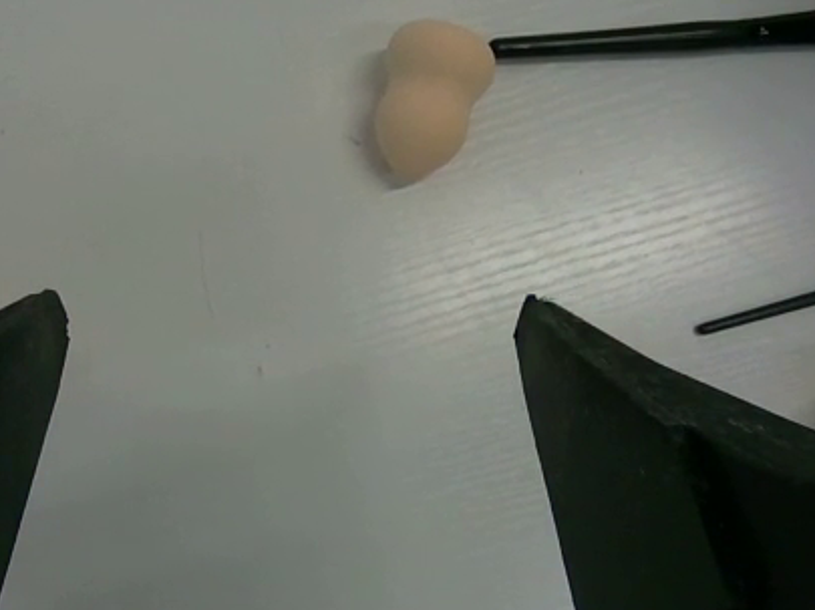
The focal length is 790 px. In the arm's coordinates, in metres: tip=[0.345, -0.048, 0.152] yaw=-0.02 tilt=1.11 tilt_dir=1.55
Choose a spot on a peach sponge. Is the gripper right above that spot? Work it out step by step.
Peach sponge: at (429, 103)
Spot straight below the gripper: (302, 357)
Offset right in the picture: about 0.044 m
Offset up in the picture: about 0.085 m
Picture right, in the arm's axes = (cos(yaw), sin(yaw)) = (cos(-0.02), sin(-0.02)) = (1.000, -0.020)
Picture up, in the arm's axes = (-sin(yaw), cos(yaw)) = (0.020, 1.000)
Move = offset right * picture right + offset up * picture up = 0.044 * (1.000, -0.020) + 0.085 * (0.020, 1.000) = (0.046, 0.084) m
Goal = tip + move = (0.345, -0.048) + (0.046, 0.084) = (0.391, 0.036) m
Length of the move = sqrt(0.046^2 + 0.084^2) = 0.096 m
Lined up (within 0.02 m)? 0.096 >= 0.02, so no
